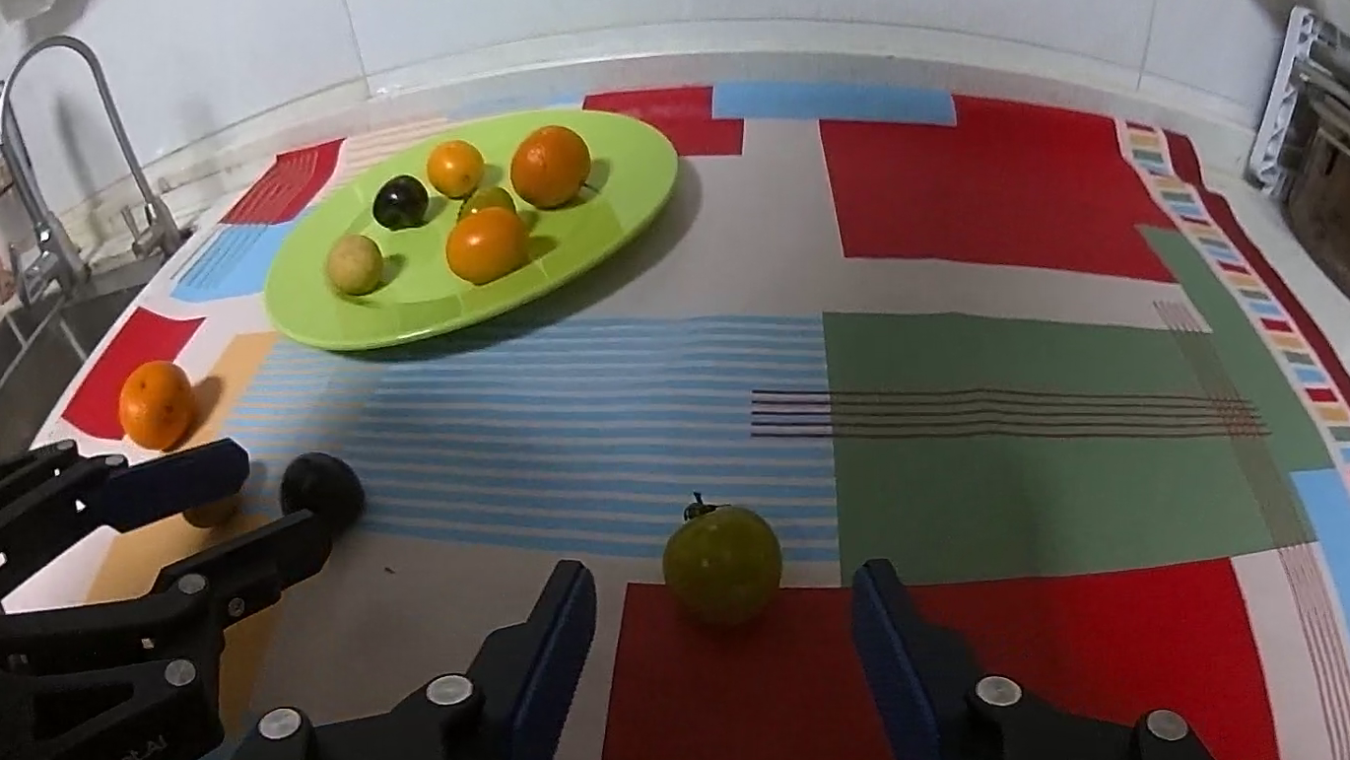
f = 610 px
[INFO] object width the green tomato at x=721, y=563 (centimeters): 2.7
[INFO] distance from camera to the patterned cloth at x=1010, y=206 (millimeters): 274
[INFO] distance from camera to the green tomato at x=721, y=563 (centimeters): 13.1
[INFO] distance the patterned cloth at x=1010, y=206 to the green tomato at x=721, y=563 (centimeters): 24.7
